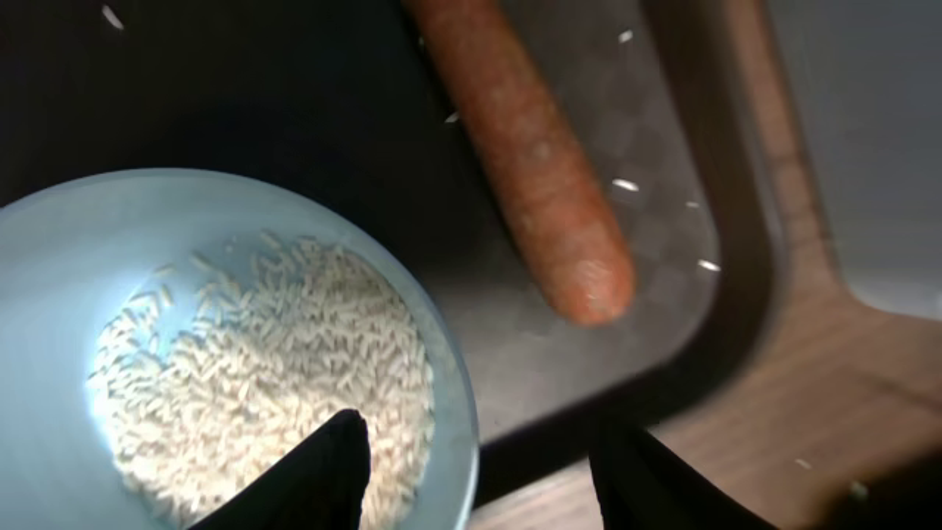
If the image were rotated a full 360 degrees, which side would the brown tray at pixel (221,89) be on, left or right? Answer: Left.
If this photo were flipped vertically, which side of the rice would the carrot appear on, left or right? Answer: Right.
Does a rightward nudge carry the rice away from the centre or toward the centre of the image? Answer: Toward the centre.
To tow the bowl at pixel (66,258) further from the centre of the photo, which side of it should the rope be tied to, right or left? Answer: Left.
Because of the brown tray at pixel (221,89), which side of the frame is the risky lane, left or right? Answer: Left.
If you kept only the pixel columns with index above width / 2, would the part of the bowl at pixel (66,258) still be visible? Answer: No.
